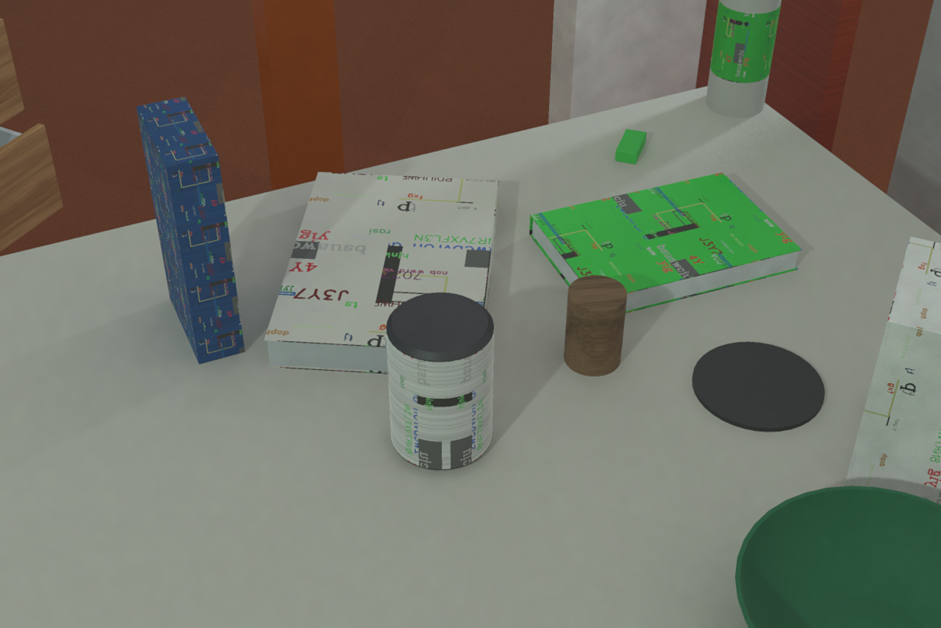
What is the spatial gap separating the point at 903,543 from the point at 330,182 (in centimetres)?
59.1

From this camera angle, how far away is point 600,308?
967 millimetres

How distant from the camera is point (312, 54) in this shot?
7.714 feet

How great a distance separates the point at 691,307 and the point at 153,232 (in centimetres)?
48.0

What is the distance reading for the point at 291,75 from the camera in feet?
7.730

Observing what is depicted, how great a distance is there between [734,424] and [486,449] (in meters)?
0.188

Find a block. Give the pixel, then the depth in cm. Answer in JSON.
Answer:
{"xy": [630, 146], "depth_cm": 125.1}

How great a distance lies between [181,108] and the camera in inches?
37.94

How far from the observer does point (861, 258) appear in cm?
113.0

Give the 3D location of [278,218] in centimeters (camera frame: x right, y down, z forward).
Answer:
(-17.5, -8.7, 117.5)

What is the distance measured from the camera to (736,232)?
112.2cm

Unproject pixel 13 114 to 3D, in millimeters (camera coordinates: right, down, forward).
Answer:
(-683, -298, 1929)

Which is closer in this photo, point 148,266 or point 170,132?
point 170,132

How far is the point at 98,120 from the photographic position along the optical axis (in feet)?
9.610

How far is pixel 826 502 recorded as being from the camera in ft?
2.757

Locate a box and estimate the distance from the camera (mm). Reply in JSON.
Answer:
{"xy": [192, 227], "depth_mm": 938}

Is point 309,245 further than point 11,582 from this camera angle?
Yes

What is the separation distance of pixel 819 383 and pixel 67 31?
2742mm
